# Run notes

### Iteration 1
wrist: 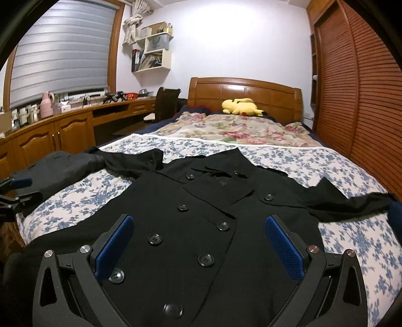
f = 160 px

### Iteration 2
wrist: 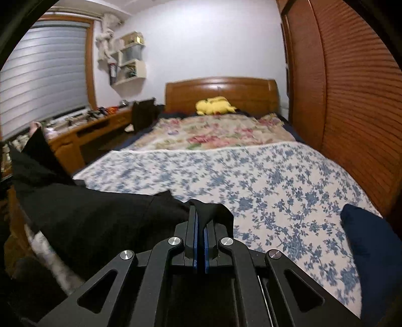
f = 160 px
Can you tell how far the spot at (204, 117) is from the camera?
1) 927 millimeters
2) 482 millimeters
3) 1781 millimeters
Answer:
3
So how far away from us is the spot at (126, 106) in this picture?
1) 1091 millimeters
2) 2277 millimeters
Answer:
2
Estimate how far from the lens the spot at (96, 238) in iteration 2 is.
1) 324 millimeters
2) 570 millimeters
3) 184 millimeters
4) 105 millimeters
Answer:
4
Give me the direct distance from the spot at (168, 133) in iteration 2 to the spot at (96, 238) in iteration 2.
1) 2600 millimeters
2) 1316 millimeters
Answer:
2
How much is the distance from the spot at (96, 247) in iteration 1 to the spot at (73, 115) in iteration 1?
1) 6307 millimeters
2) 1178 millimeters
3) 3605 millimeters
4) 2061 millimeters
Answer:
2
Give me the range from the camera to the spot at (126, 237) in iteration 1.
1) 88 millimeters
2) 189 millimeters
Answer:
1
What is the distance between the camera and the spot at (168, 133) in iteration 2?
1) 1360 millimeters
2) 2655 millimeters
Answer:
1
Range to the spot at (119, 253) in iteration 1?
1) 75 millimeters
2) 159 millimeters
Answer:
1
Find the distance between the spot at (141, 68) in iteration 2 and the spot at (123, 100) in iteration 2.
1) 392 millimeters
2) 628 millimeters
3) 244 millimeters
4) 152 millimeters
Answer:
2
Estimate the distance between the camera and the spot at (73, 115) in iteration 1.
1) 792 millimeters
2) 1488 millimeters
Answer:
1
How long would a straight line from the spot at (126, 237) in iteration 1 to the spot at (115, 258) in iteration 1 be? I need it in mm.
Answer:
19 millimeters
